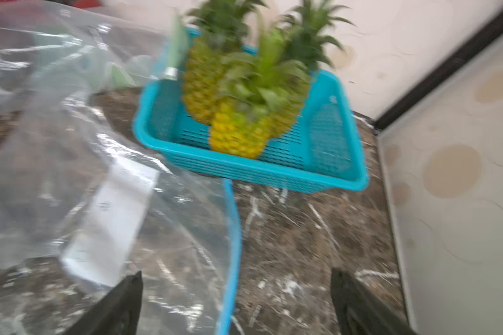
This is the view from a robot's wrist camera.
Lining my fingers up with the turquoise perforated plastic basket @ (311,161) takes a sideways move of 0.154 m to the right.
The fingertips would come level with the turquoise perforated plastic basket after a forward move of 0.345 m.
